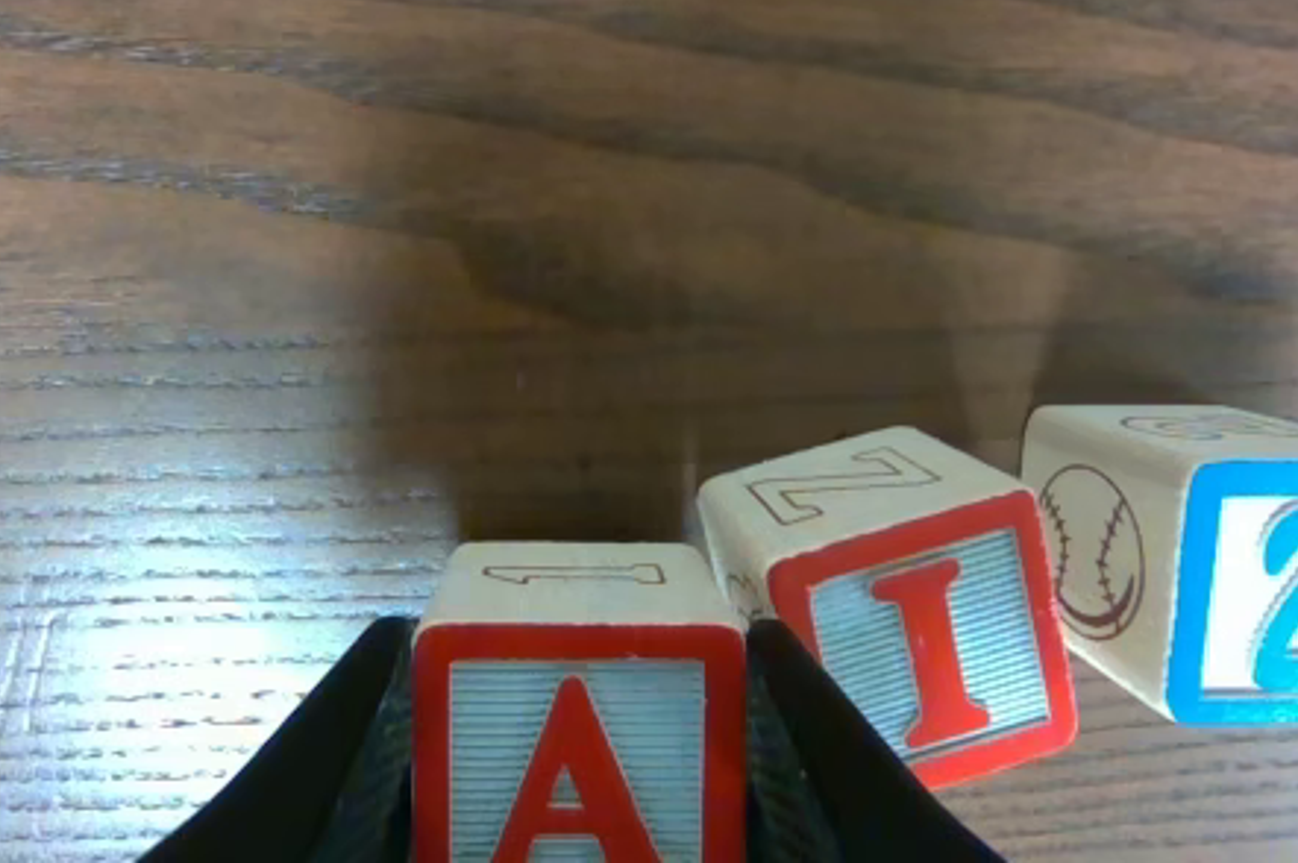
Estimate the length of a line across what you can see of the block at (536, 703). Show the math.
Real size ≈ 2.9 cm
Edges: (415, 703), (744, 703)
Size in the image = 744 - 415 = 329 px
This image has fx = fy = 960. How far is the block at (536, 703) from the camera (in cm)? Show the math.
Depth = focal length × real size / size in the image = 960 × 2.9 / 329 = 8.5 cm
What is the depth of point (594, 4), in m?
0.115
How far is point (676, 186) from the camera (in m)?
0.119
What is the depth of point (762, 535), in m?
0.100
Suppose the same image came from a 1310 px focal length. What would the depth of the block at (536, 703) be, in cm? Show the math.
Depth = focal length × real size / size in the image = 1310 × 2.9 / 329 = 11.5 cm
